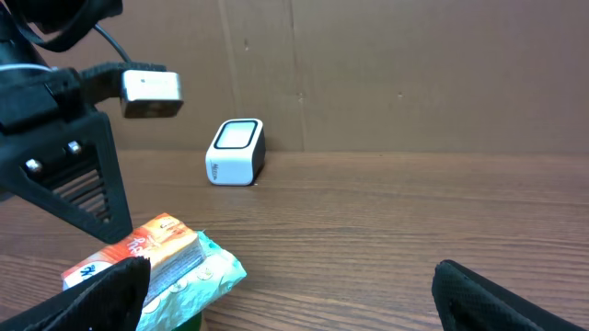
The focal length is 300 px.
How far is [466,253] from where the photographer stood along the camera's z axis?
33.7 cm

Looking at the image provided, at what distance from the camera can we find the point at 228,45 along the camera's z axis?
23.56 inches

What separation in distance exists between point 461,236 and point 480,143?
0.266m

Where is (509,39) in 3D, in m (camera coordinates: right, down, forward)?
(0.347, -0.198, 0.471)

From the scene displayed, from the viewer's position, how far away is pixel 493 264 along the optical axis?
1.047 ft

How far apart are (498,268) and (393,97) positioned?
34.0 centimetres

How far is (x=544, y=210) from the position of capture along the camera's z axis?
39.1 cm

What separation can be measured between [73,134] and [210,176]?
1.223 feet

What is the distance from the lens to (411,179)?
496 mm

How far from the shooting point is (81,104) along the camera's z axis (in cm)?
17.6

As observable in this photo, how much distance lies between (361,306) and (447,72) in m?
0.425

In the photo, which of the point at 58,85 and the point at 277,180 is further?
the point at 277,180

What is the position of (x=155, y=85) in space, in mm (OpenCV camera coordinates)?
(-99, -58, 217)

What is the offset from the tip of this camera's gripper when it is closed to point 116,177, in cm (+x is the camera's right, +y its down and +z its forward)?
(-10.9, -2.6, 9.0)

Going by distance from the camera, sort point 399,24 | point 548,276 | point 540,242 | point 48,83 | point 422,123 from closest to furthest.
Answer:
point 48,83, point 548,276, point 540,242, point 399,24, point 422,123

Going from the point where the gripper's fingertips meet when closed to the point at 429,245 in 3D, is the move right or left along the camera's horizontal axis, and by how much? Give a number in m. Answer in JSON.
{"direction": "right", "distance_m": 0.164}

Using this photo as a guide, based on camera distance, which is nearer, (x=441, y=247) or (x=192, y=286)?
(x=192, y=286)

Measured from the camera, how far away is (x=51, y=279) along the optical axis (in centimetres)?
36.9

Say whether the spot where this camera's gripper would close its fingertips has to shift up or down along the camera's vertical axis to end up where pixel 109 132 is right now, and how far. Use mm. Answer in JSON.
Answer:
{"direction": "up", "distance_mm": 54}

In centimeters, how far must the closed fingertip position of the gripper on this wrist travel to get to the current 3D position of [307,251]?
28.3

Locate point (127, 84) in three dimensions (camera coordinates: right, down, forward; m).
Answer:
(-0.112, -0.055, 0.203)

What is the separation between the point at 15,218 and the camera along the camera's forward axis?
0.513 m

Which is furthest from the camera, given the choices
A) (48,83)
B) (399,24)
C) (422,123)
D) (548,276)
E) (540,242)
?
(422,123)

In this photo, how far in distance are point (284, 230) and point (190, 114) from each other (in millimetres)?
418

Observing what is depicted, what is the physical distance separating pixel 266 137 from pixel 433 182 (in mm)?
350

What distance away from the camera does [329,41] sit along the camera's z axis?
544 mm

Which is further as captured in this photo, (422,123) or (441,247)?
(422,123)
